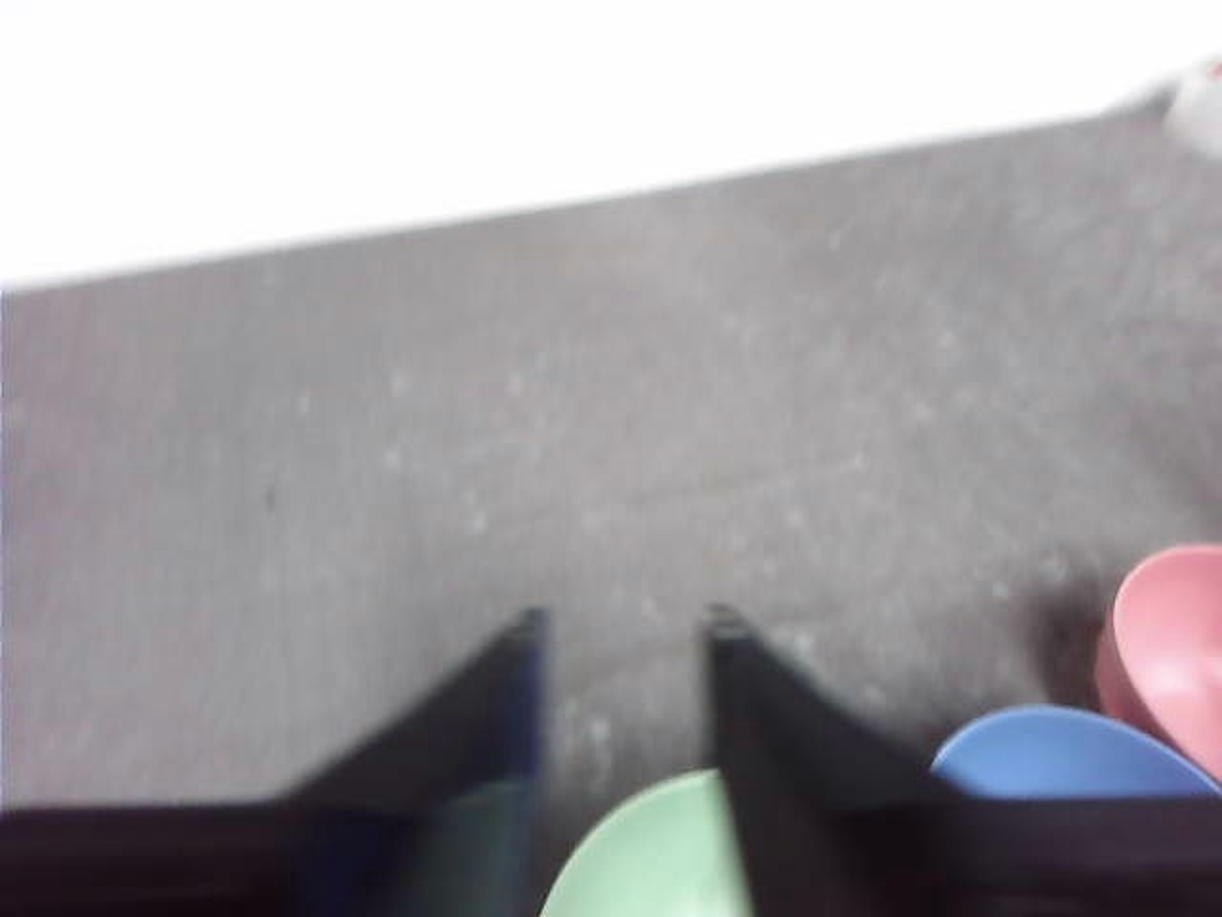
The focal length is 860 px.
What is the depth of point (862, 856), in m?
0.069
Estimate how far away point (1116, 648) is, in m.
0.409
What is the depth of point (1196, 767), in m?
0.370
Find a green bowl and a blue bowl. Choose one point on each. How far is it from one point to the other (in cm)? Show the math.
Green bowl: at (652, 862), depth ≈ 37.1 cm
Blue bowl: at (1068, 755), depth ≈ 40.9 cm
Offset in the image plane ≈ 19.9 cm
Depth offset = 40.9 - 37.1 = 3.8 cm
Distance = sqrt(offset in the image plane^2 + depth offset^2) = sqrt(19.9^2 + 3.8^2) = 20.3 cm
